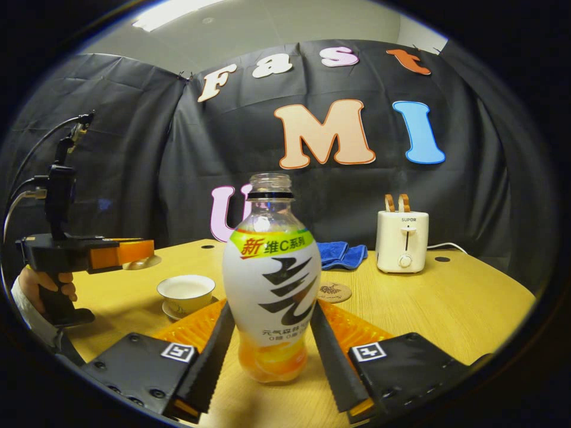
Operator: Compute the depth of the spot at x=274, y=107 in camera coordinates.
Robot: 69.8 cm
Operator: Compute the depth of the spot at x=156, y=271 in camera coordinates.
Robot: 40.5 cm
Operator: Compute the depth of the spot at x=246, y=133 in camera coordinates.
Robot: 76.5 cm
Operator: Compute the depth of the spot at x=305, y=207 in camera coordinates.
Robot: 70.4 cm
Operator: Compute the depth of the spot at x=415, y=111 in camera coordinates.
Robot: 47.2 cm
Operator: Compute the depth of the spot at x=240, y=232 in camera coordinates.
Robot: 9.4 cm
